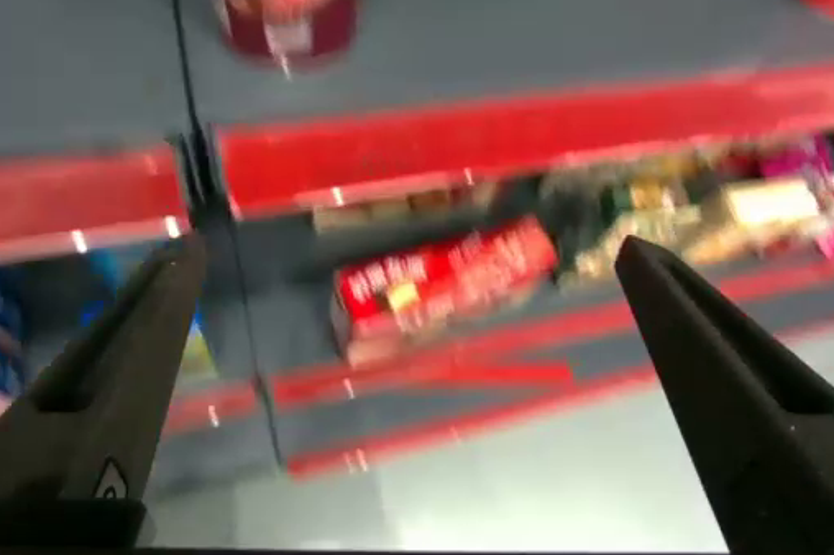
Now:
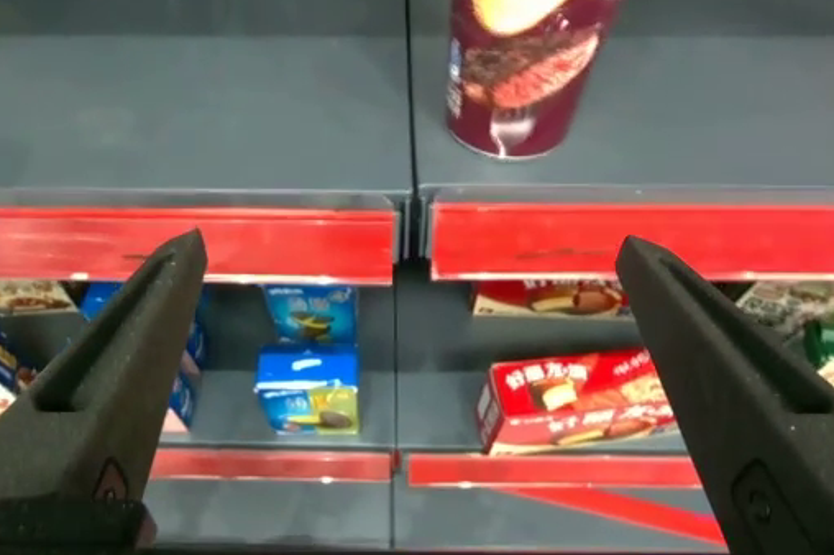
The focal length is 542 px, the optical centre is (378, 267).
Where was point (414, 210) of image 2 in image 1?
[197, 147]
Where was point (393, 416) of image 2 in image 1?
[248, 341]
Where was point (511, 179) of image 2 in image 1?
[299, 98]
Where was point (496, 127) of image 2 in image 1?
[272, 39]
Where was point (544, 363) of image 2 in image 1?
[385, 268]
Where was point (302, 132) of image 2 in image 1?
[48, 63]
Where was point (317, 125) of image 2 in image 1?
[66, 53]
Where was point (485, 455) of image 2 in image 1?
[346, 365]
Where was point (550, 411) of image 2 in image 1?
[396, 311]
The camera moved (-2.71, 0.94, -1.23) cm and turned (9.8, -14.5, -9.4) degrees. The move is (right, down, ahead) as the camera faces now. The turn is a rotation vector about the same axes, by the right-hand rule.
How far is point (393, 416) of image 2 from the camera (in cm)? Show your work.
Match in image 1: (248, 341)
Lens distortion: small
Corrected for the turn = (248, 341) rotated by (-9.8, 14.5, 9.4) degrees = (367, 423)
Shift in x = 367 − 393 = -26 px
Pixels from centre = 367 − 378 = -11 px
Depth = (focal length × move right − pixels from centre × move ahead) / shift = (542 × (-2.71) − (-11) × (-1.23)) / (-26) = (-1468.82 − 13.53) / (-26) = -1482.35 / (-26) = 57.0 cm
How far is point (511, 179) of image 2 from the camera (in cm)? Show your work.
Match in image 1: (299, 98)
Lens distortion: small
Corrected for the turn = (299, 98) rotated by (-9.8, 14.5, 9.4) degrees = (457, 196)
Shift in x = 457 − 511 = -54 px
Pixels from centre = 457 − 378 = 79 px
Depth = (focal length × move right − pixels from centre × move ahead) / shift = (542 × (-2.71) − 79 × (-1.23)) / (-54) = (-1468.82 − (-97.17)) / (-54) = -1371.65 / (-54) = 25.4 cm
